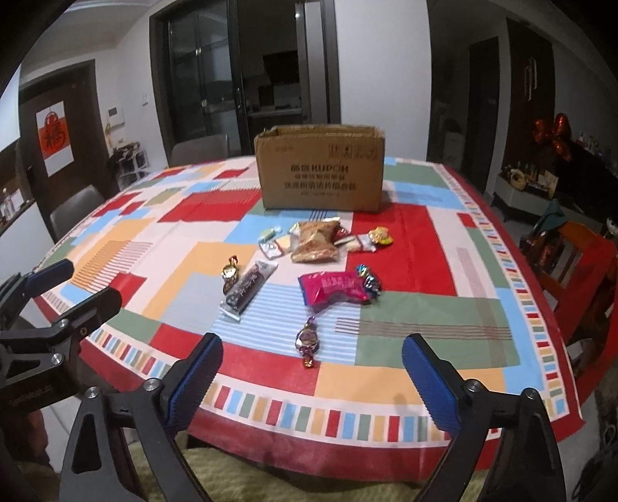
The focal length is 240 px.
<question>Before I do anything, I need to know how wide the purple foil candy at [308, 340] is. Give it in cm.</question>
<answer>Approximately 2.3 centimeters</answer>
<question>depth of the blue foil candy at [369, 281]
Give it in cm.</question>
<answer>Approximately 28.3 centimeters</answer>
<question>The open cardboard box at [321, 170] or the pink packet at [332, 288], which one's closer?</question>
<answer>The pink packet</answer>
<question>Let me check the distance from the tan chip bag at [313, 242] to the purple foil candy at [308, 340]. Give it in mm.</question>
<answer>Approximately 146 millimeters</answer>
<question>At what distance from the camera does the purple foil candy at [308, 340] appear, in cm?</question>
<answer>Approximately 22.7 centimeters</answer>
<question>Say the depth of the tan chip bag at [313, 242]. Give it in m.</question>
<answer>Approximately 0.327 meters</answer>
